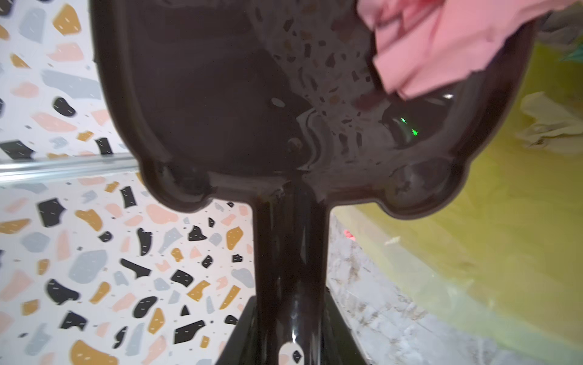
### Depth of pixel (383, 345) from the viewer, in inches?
17 in from the camera.

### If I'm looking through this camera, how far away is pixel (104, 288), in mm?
That's 393 mm.

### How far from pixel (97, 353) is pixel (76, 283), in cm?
About 12 cm apart.

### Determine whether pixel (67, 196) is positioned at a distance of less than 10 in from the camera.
Nope

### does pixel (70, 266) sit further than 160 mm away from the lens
Yep

